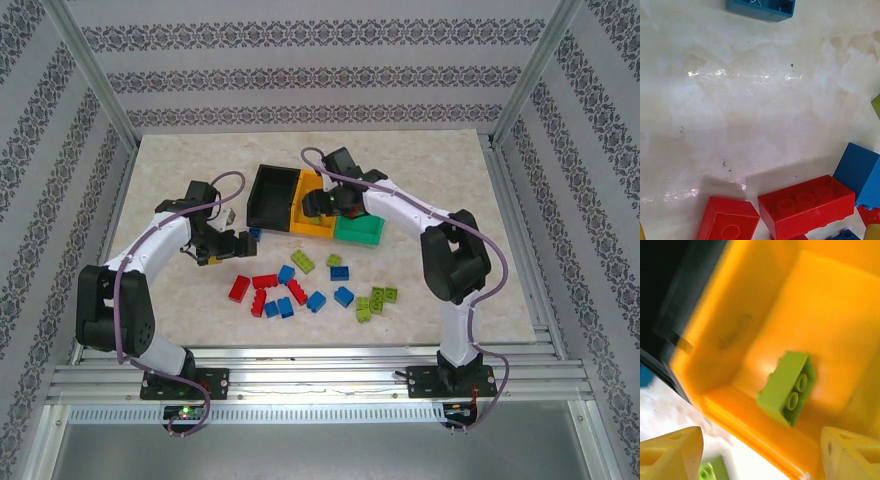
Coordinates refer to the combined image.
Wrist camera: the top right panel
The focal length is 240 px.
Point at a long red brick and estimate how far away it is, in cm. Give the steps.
Location: (808, 207)
Opposite edges: (764, 221), (853, 191)
Apparent span = sqrt((853 - 764)^2 + (221 - 191)^2) = 94 px
Physical span: about 6.7 cm
Depth = focal length * physical span / apparent span = 240 * 6.7 / 94 = 17.1 cm
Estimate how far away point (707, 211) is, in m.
0.158
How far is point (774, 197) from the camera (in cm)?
17.9
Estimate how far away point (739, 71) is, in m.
0.147
